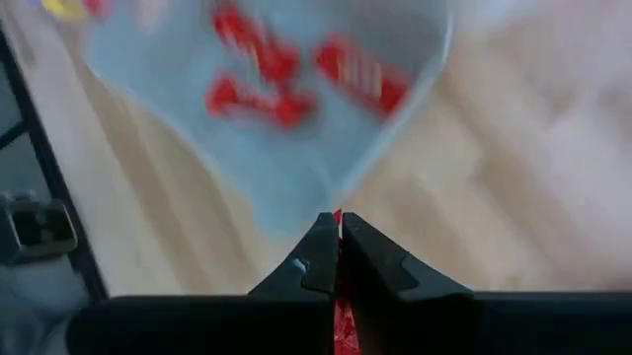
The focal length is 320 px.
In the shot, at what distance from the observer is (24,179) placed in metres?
0.320

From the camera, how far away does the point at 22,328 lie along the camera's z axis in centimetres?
26.6

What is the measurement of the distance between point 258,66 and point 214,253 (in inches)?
5.86

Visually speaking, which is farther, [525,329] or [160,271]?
[160,271]

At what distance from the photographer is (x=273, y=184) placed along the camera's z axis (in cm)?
24.3

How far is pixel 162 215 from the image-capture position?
0.896 ft

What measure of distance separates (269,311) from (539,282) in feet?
0.710

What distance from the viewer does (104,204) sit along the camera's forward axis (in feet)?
0.957

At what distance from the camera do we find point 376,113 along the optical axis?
0.726ft

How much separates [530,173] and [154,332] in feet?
0.731

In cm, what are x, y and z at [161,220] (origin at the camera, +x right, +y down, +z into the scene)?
(-13.0, 3.8, 27.3)

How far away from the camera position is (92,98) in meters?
0.306

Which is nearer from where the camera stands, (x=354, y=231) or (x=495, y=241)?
(x=354, y=231)

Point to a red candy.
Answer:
(340, 316)

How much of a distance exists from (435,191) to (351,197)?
0.185 feet

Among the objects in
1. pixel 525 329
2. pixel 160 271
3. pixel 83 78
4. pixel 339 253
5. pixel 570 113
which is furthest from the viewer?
pixel 83 78

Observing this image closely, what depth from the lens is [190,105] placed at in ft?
0.871

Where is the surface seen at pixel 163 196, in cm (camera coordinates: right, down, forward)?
(-12.9, 1.8, 27.4)
